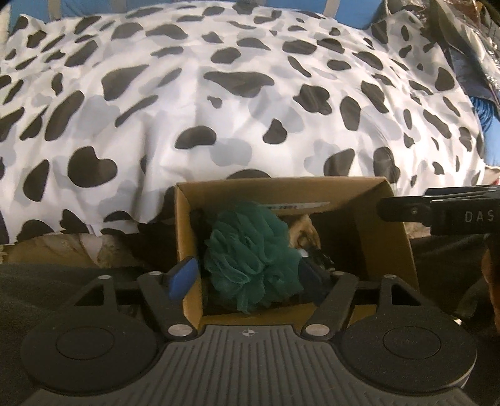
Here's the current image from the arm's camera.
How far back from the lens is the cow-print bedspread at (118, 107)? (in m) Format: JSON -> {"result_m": 0.257}
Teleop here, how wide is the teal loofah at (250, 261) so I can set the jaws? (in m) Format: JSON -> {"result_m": 0.091}
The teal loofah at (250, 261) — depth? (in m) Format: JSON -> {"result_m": 0.225}
